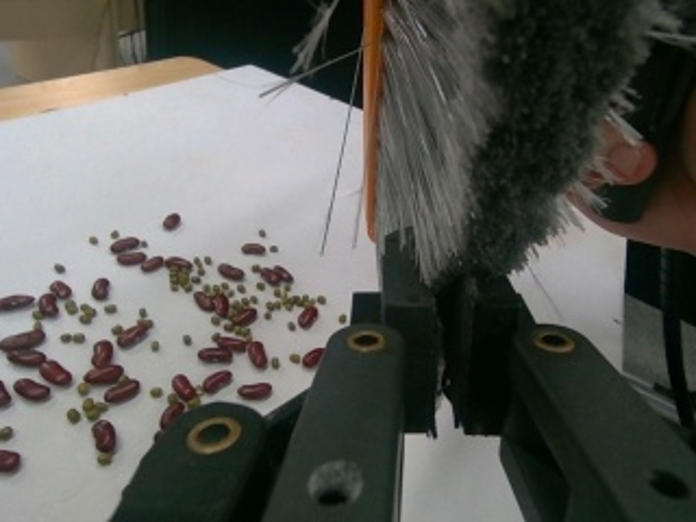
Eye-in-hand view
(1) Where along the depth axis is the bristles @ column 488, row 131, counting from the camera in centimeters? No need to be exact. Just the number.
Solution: 6
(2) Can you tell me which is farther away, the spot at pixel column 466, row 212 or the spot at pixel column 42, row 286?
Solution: spot at pixel column 42, row 286
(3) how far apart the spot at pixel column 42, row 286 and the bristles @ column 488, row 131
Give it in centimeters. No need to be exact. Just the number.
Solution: 28
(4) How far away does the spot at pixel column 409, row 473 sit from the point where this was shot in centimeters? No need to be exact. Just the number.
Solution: 22
